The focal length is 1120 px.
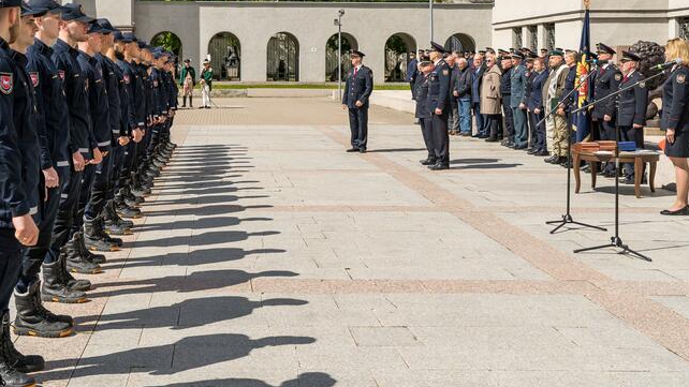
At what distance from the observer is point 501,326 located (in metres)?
7.18

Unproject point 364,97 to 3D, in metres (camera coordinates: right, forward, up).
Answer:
(0.39, 21.81, 1.88)

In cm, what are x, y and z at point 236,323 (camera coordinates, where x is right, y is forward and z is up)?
(-70, 723, -84)

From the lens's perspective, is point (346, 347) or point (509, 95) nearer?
point (346, 347)

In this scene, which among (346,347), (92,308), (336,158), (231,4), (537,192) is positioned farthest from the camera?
(231,4)

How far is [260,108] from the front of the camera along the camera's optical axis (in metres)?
44.7

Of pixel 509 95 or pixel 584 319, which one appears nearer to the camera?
pixel 584 319

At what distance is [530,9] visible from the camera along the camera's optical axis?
144 feet

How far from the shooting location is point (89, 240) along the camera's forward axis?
1027 cm

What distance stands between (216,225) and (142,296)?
3857 mm

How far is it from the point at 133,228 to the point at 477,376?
6.45 meters

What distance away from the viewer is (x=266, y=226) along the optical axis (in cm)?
1180

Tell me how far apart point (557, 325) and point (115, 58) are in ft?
20.9

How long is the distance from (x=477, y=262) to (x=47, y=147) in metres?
4.25

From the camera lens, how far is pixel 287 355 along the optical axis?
6.42 m

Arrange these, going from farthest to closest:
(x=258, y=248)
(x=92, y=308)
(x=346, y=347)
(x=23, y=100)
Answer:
(x=258, y=248), (x=92, y=308), (x=346, y=347), (x=23, y=100)

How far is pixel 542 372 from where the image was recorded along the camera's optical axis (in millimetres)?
6076

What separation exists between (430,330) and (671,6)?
3465cm

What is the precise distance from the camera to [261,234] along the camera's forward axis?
11.3 metres

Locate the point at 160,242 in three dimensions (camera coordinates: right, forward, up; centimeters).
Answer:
(-176, 1075, -47)

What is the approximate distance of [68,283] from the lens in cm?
818

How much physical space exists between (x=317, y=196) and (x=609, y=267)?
5785mm

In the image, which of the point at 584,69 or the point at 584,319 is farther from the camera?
the point at 584,69
